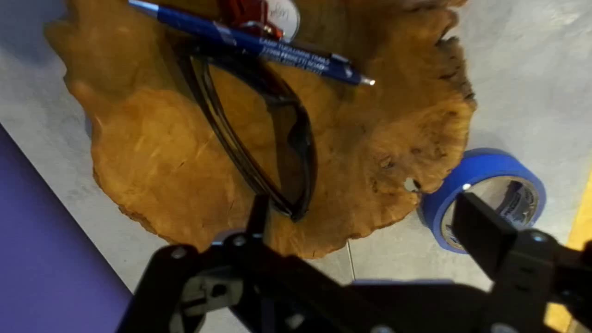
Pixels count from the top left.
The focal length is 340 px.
[request] Which object has the greater depth, the blue pen at pixel (259, 44) or pixel (313, 164)?
[reply] My answer is pixel (313, 164).
[request] Which is closer to the camera if you compare pixel (347, 74) and pixel (500, 202)?
[reply] Pixel (347, 74) is closer.
[request] Less than 0.44 m between the lens and pixel (473, 107)? Return a boolean.
[reply] true
[request] Pick the farther one: pixel (476, 139) or pixel (131, 28).
[reply] Pixel (476, 139) is deeper.
[request] Compute the depth of pixel (496, 165) in camera coordinates. Use meters.
[reply] Somewhere near 0.268 m.
[request] Based on this photo, what's the distance between pixel (476, 139) and the blue pen at pixel (259, 44)? Use meters.
[reply] Approximately 0.188 m.
